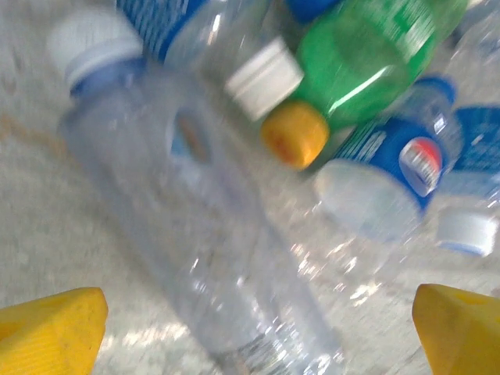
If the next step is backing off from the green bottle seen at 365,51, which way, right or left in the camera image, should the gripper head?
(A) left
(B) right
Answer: A
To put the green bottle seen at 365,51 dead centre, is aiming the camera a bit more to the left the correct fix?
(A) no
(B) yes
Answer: A
